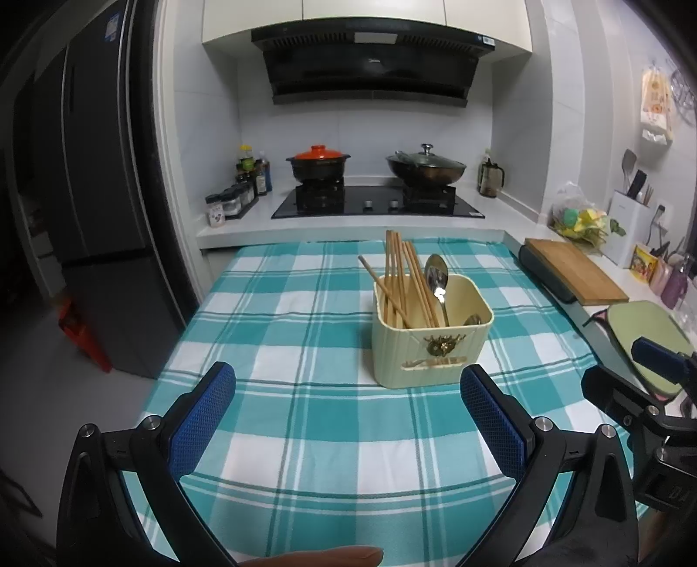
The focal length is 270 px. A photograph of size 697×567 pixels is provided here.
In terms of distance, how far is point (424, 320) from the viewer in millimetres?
408

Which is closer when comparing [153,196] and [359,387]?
[359,387]

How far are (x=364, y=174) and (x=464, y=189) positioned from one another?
0.511 meters

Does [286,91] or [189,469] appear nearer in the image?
[189,469]

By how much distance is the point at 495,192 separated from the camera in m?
1.097

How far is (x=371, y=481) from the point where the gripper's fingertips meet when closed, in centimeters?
23.9

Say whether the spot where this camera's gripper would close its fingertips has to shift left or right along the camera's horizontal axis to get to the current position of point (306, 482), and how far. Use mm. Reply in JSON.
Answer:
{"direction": "left", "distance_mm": 48}

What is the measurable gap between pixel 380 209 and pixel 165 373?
31.44 inches

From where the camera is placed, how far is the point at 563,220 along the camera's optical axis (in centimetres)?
70.2

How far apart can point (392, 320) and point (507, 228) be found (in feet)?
2.115

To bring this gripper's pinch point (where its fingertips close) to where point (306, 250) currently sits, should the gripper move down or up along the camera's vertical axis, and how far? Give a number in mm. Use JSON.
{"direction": "up", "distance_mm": 144}

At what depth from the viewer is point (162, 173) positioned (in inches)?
23.51

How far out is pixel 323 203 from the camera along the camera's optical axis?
0.937 metres

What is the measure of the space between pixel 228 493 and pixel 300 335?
30.3 centimetres

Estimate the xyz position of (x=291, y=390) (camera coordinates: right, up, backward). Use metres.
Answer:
(-0.083, -0.154, -0.383)

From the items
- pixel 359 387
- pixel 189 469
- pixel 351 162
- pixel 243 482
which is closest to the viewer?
pixel 189 469

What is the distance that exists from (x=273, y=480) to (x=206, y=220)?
85.7 cm

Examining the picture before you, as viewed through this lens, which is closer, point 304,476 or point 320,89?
point 304,476

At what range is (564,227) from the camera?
713 mm

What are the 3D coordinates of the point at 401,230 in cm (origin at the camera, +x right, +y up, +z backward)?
(16.4, 17.2, -77.6)

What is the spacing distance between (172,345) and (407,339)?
3.597 feet

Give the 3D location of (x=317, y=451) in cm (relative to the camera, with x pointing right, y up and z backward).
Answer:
(-3.7, -20.9, -30.1)

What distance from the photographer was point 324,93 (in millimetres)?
941

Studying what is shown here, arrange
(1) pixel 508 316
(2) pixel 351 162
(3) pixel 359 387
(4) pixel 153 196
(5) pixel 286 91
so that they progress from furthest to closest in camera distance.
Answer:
(2) pixel 351 162, (5) pixel 286 91, (4) pixel 153 196, (1) pixel 508 316, (3) pixel 359 387

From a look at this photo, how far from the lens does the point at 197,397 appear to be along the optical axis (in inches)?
3.12

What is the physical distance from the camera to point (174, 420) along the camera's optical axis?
66mm

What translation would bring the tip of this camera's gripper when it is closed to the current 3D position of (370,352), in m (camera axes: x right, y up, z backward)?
(0.042, -0.072, -0.315)
